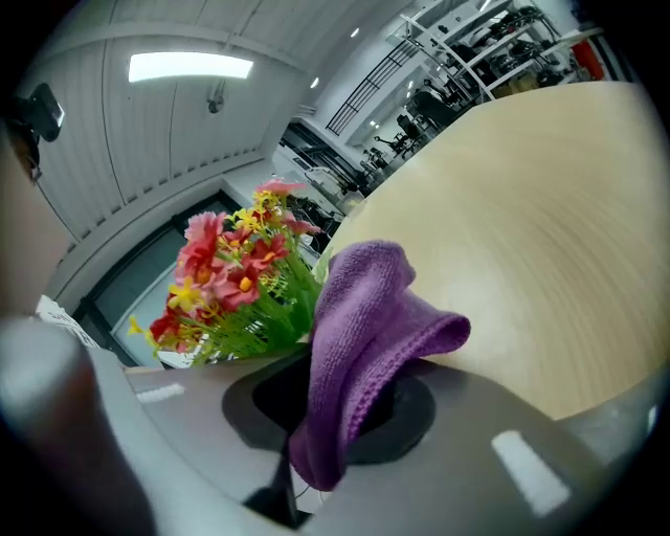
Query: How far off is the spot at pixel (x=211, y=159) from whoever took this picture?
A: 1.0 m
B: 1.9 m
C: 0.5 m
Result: B
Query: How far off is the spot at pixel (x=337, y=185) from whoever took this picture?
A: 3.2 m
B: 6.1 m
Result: A
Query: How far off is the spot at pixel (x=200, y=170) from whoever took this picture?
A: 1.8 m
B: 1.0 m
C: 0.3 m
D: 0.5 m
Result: A
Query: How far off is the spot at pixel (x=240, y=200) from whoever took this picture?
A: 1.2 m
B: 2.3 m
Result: B
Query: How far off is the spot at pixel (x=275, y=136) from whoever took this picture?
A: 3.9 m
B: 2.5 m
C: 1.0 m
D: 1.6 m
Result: B
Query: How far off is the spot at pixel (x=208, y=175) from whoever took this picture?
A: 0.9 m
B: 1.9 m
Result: B
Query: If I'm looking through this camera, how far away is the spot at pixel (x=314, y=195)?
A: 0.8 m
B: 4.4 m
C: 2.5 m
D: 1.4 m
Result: C
